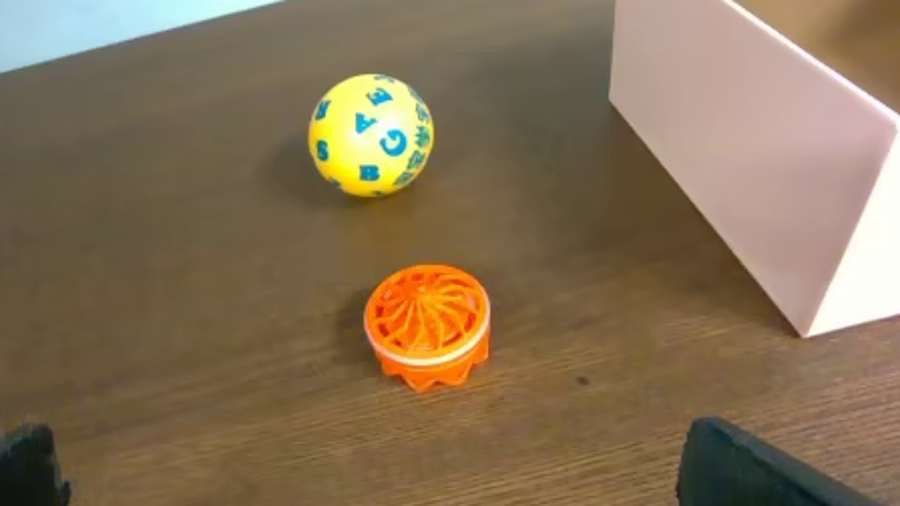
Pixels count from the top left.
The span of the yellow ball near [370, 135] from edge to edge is 65 mm.
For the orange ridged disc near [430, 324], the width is 50 mm.
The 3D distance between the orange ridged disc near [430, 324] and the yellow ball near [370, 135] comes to 104 mm.
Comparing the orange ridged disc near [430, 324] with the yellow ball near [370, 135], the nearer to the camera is the orange ridged disc.
